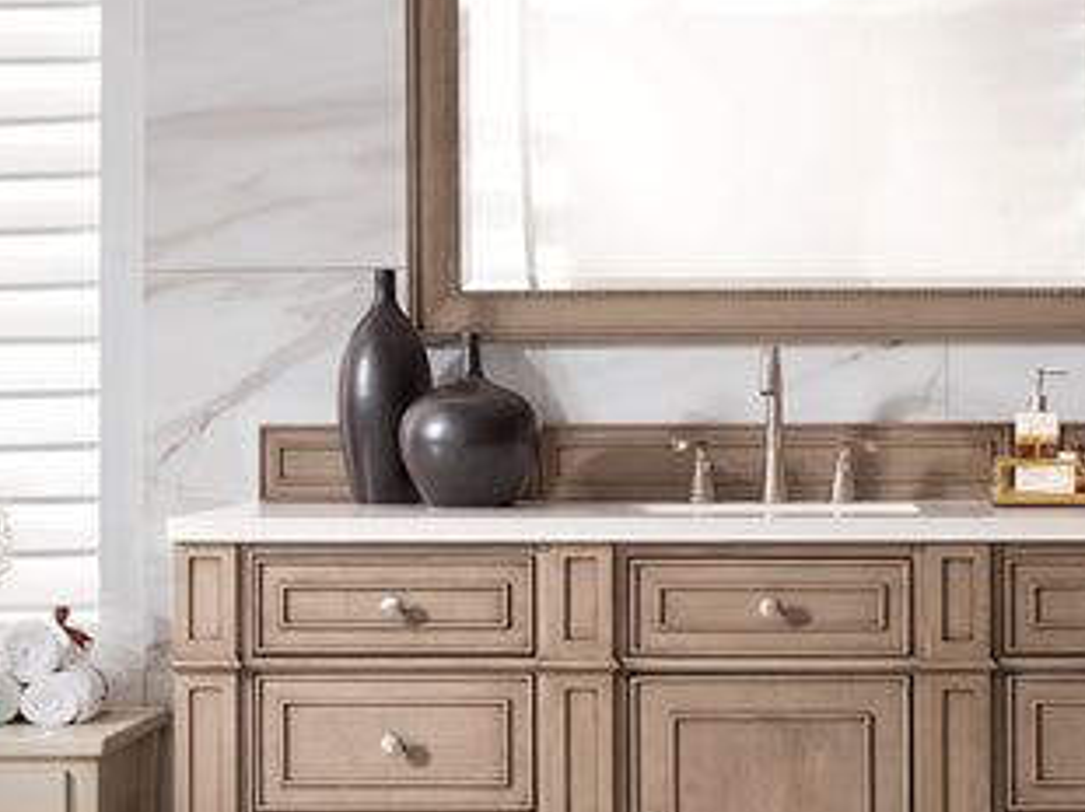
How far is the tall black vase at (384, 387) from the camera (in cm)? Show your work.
Endpoints: (384, 268), (384, 505)
Physical span ≈ 34.1 cm
Apparent span = 505 − 268 = 237 px
Focal length ≈ 2190 px
Depth = focal length × physical span ÷ apparent span = 2190 × 34.1 ÷ 237 = 315.1 cm
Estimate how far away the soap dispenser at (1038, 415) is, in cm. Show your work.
Endpoints: (1039, 366), (1037, 460)
Physical span ≈ 13.5 cm
Apparent span = √((1039 − 1037)² + (460 − 366)²) = 94 px
Depth = focal length × physical span ÷ apparent span = 2190 × 13.5 ÷ 94 = 314.5 cm
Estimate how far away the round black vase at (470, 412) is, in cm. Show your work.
Endpoints: (472, 334), (471, 509)
Physical span ≈ 24.1 cm
Apparent span = √((472 − 471)² + (509 − 334)²) = 175 px
Depth = focal length × physical span ÷ apparent span = 2190 × 24.1 ÷ 175 = 301.6 cm
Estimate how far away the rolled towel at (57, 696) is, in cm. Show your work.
Endpoints: (20, 696), (107, 696)
Physical span ≈ 12.2 cm
Apparent span = 107 − 20 = 87 px
Depth = focal length × physical span ÷ apparent span = 2190 × 12.2 ÷ 87 = 307.1 cm
